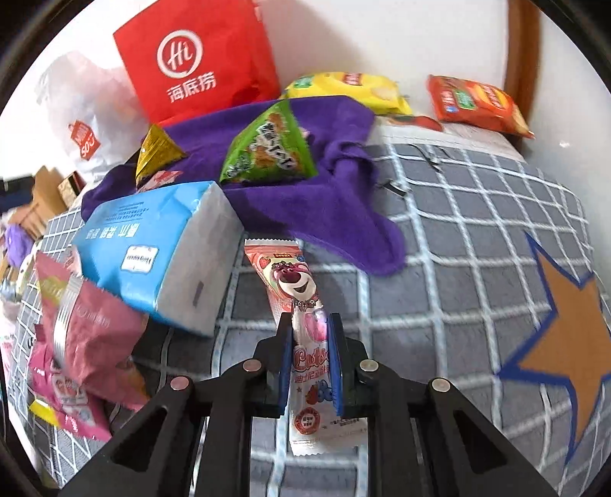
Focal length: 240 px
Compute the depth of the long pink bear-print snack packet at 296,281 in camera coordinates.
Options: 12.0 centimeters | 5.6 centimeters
12.0 centimeters
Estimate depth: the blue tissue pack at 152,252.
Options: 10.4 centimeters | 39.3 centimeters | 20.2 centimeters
10.4 centimeters
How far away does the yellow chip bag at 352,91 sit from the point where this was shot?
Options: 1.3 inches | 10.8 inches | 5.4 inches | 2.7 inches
10.8 inches
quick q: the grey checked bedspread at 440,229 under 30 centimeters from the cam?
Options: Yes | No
Yes
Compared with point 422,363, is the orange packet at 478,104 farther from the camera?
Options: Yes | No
Yes
